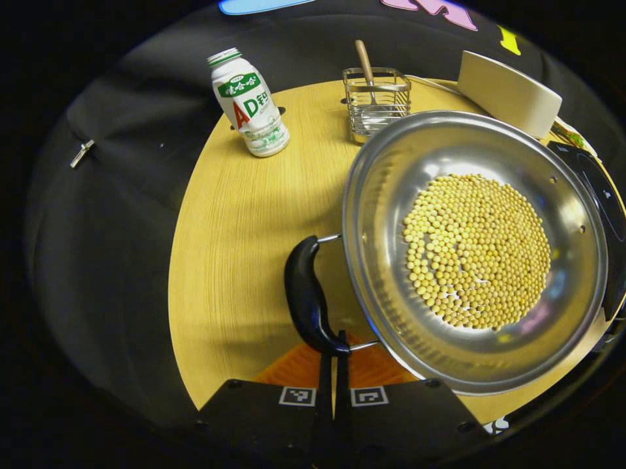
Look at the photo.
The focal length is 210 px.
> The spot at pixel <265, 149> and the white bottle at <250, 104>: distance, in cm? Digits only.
8
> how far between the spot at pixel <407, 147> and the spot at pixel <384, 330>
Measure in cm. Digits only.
17
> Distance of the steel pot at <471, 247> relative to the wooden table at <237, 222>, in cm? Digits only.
26
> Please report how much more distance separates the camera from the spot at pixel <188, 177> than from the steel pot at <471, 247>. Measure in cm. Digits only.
43
